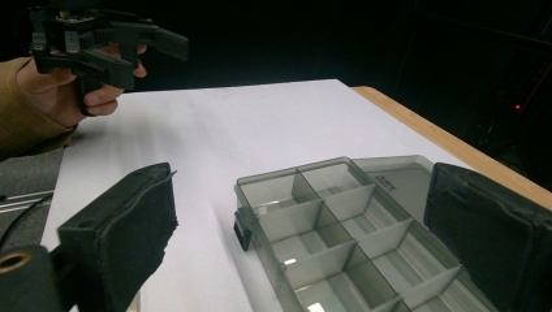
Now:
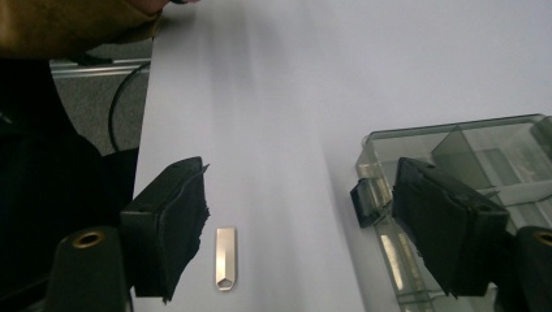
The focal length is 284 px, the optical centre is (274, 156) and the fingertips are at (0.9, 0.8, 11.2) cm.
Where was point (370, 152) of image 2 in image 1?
[241, 195]
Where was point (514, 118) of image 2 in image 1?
[332, 161]
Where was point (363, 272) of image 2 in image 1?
[250, 283]
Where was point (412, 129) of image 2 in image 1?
[266, 174]
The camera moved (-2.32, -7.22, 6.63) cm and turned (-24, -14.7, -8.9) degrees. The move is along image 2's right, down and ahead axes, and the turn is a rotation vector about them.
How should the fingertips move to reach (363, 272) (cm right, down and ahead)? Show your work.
Same point in image 1: (250, 283)
Lens distortion: small
Corrected for the turn = (250, 283) rotated by (24, 14.7, 8.9) degrees = (314, 157)
Parallax in y = 157 - 272 = -115 px
Pixels from centre = 157 - 156 = 1 px
Depth = (focal length * move down - pixels from centre * move ahead) / parallax = (284 * (-7.22) - 1 * 6.63) / (-115) = (-2050.48 - 6.63) / (-115) = -2057.11 / (-115) = 17.9 cm
Right of the camera = (x - centre x) * depth / focal length = (363 - 274) * 17.9 / 284 = 5.6 cm
Down from the camera = (y - centre y) * depth / focal length = (272 - 156) * 17.9 / 284 = 7.3 cm
From the fingertips = (right, down, depth) - fingertips = (5.6, 7.3, 17.9) - (0.9, 0.8, 11.2) = (4.7, 6.5, 6.7) cm
Would closing now pinch that exact spot? no
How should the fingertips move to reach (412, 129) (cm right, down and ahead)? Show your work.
Same point in image 1: (266, 174)
Lens distortion: small
Corrected for the turn = (266, 174) rotated by (24, 14.7, 8.9) degrees = (350, 54)
Parallax in y = 54 - 129 = -75 px
Pixels from centre = 54 - 156 = -102 px
Depth = (focal length * move down - pixels from centre * move ahead) / parallax = (284 * (-7.22) - (-102) * 6.63) / (-75) = (-2050.48 - (-676.26)) / (-75) = -1374.22 / (-75) = 18.3 cm
Right of the camera = (x - centre x) * depth / focal length = (412 - 274) * 18.3 / 284 = 8.9 cm
Down from the camera = (y - centre y) * depth / focal length = (129 - 156) * 18.3 / 284 = -1.7 cm
From the fingertips = (right, down, depth) - fingertips = (8.9, -1.7, 18.3) - (0.9, 0.8, 11.2) = (8.0, -2.5, 7.1) cm
Would closing now pinch that exact spot? no
